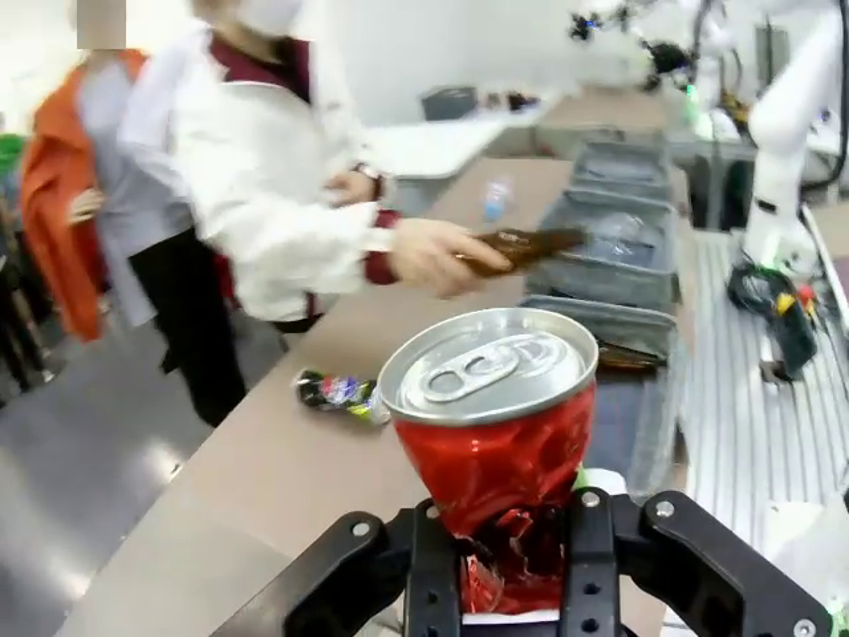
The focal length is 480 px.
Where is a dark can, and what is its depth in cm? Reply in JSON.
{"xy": [325, 392], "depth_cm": 59.2}
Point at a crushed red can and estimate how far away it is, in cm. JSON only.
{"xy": [487, 394], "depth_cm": 10.1}
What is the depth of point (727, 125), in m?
1.63
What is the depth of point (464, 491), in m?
0.10
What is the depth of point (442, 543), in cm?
9.8
